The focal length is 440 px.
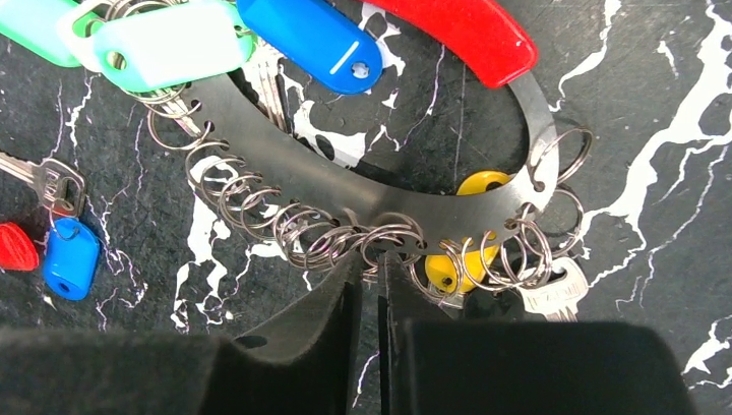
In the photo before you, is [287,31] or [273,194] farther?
[273,194]

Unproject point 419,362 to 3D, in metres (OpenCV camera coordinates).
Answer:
(0.005, 0.013, 0.037)

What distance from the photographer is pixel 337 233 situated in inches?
6.43

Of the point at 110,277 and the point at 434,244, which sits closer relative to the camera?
the point at 434,244

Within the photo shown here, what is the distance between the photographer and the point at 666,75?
12.3 cm

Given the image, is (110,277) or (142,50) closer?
(142,50)

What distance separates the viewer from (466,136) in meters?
0.144

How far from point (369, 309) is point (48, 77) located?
0.499 ft

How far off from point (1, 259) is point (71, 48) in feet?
0.399

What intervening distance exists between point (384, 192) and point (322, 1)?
63mm

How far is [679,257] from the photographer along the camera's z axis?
14.3 centimetres

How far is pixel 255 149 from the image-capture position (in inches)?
6.23

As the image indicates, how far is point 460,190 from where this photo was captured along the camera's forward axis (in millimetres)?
150

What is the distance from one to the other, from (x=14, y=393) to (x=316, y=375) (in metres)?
0.043

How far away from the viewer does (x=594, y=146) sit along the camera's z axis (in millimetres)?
135

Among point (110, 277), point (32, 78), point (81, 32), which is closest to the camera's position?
point (81, 32)

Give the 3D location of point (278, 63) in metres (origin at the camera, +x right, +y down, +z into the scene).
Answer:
(-0.029, -0.048, 0.149)

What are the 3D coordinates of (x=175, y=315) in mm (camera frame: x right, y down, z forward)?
(-88, 50, 208)

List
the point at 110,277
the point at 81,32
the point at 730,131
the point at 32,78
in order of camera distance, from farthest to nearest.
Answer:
1. the point at 110,277
2. the point at 32,78
3. the point at 81,32
4. the point at 730,131

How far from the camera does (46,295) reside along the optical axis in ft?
0.734

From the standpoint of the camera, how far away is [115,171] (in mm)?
183

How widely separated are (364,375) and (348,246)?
0.069 metres

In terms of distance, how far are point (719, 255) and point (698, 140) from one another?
0.138 ft
